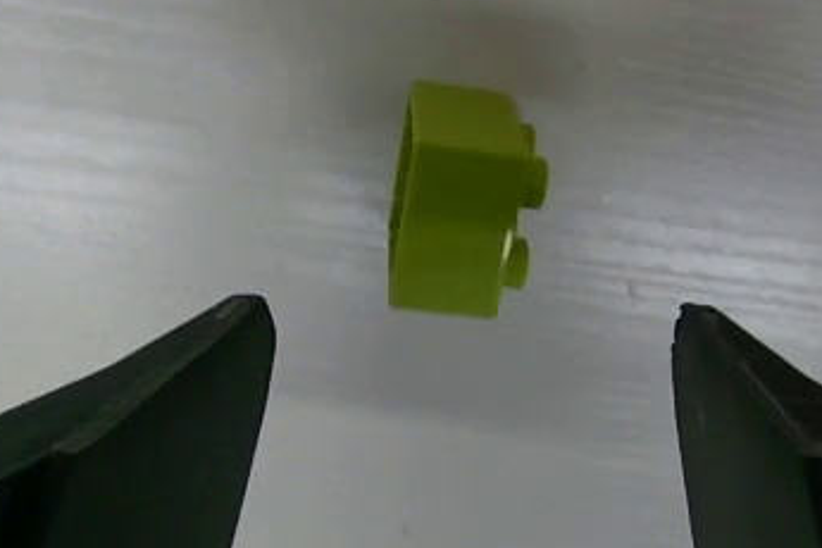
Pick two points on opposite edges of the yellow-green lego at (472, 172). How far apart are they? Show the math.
Actual size ≈ 4.1 cm
Edges: (451, 313), (485, 91)
Size in the image = sqrt((485 - 451)^2 + (313 - 91)^2) = 225 px
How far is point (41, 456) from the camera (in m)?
0.081
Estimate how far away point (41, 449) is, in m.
0.085
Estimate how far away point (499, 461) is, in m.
0.218
